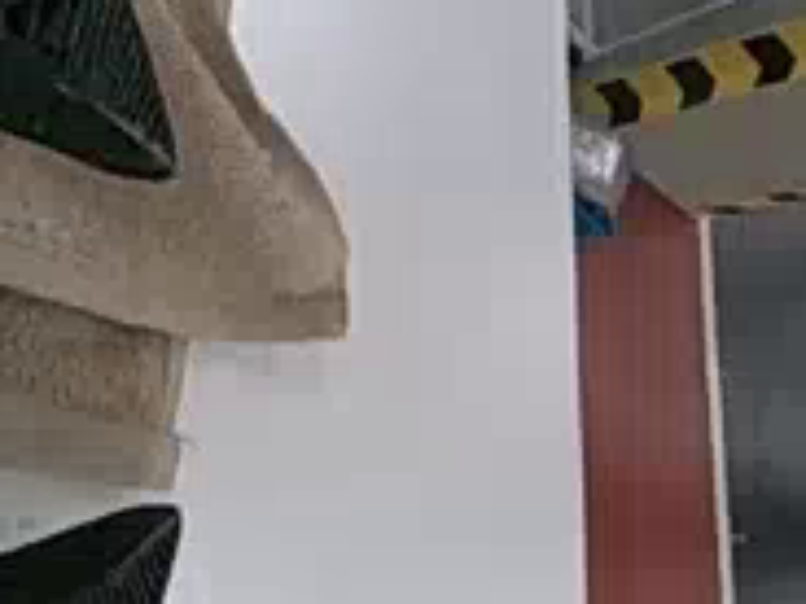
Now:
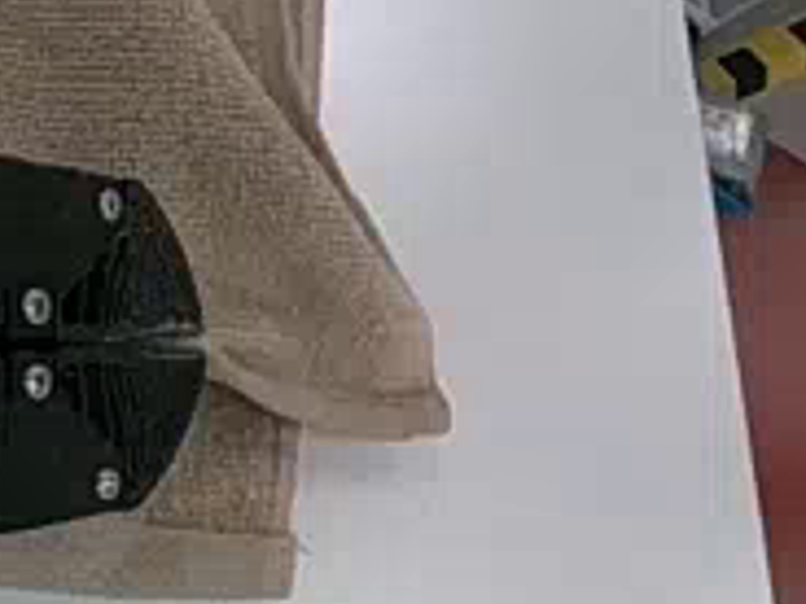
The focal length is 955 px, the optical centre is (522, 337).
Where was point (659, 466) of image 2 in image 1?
[494, 429]
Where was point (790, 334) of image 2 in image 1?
[635, 359]
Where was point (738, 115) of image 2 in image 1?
[608, 143]
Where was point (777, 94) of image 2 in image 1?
[648, 127]
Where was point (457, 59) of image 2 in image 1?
[348, 19]
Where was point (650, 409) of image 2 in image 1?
[491, 375]
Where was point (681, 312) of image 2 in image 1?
[530, 292]
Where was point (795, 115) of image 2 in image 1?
[661, 152]
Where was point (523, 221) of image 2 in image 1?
[393, 181]
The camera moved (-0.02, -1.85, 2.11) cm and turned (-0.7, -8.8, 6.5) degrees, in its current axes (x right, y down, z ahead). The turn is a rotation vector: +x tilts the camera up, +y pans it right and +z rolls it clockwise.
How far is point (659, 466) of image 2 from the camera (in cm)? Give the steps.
Match in image 1: (494, 429)
Lens distortion: small
Corrected for the turn = (494, 429) rotated by (0.7, 8.8, -6.5) degrees = (651, 412)
Disparity in y = 412 − 466 = -54 px
Pixels from centre = 412 − 337 = 75 px
Depth = (focal length × move down − pixels from centre × move ahead) / disparity = (955 × (-1.85) − 75 × 2.11) / (-54) = (-1766.75 − 158.25) / (-54) = -1925 / (-54) = 35.6 cm
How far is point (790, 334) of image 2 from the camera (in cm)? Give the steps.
Match in image 1: (635, 359)
Lens distortion: small
Corrected for the turn = (635, 359) rotated by (0.7, 8.8, -6.5) degrees = (789, 326)
Disparity in y = 326 − 334 = -8 px, too small to triangulate
Depth ≈ 246.2 cm
